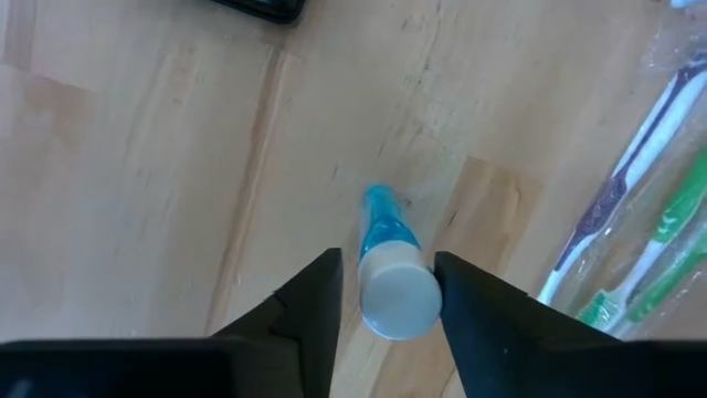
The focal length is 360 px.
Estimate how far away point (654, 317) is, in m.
0.197
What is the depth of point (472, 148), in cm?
17.6
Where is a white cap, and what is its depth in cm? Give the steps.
Position in the image: (401, 293)
Edge pixels: (397, 241), (403, 340)
Apparent size = √((403 - 397)² + (340 - 241)²) = 99 px
Real size ≈ 2.7 cm
Depth = focal length × real size / apparent size = 360 × 2.7 / 99 = 9.8 cm
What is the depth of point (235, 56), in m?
0.164
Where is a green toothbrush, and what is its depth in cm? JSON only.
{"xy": [602, 313], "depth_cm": 19.6}
